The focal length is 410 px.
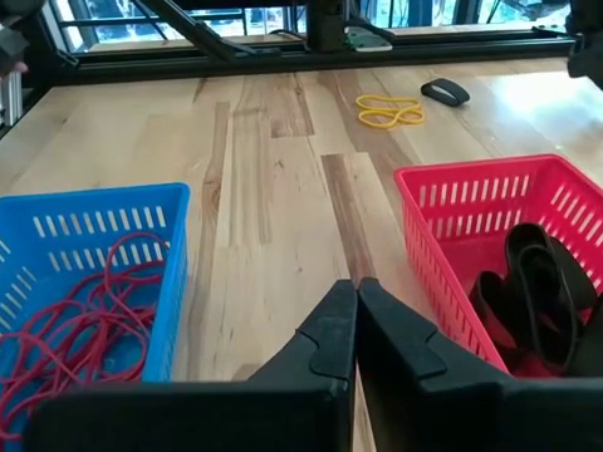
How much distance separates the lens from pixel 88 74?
528 mm

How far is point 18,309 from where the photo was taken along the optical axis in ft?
0.778

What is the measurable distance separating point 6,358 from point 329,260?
18.6cm

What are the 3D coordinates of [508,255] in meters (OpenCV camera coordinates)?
(0.117, 0.017, 0.224)

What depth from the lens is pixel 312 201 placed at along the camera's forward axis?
1.052 ft

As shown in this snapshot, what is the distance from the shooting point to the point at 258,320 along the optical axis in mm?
235

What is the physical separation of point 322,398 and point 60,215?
0.835 feet

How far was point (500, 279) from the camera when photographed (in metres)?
0.227

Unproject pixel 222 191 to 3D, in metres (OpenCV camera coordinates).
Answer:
(-0.063, -0.028, 0.336)

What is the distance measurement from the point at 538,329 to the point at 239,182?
9.60 inches

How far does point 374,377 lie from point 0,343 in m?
0.225

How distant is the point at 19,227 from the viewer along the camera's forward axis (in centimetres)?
24.3

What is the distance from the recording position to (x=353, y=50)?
1.770 feet

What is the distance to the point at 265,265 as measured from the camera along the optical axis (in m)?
0.269

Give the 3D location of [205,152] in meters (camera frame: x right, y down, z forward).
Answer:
(-0.089, -0.069, 0.387)

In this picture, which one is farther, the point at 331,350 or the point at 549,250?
the point at 549,250

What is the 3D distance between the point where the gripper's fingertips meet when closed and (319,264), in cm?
15.9

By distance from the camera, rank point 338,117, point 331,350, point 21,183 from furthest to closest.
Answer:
point 338,117, point 21,183, point 331,350

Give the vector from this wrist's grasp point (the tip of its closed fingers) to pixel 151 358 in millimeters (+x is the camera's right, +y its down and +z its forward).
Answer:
(-72, 31, 46)

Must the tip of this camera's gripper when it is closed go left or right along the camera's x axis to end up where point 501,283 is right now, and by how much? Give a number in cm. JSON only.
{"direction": "right", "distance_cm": 9.7}

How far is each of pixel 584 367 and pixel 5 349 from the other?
28.8cm

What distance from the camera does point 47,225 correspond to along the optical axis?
0.246 metres

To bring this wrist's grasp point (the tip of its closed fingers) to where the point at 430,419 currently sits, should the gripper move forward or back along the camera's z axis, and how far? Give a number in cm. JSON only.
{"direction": "back", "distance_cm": 5.6}

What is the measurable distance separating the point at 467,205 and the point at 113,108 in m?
0.404

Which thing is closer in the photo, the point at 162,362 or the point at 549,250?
the point at 162,362

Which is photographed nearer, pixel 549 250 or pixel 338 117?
pixel 549 250

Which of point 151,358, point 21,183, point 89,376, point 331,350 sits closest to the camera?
point 331,350
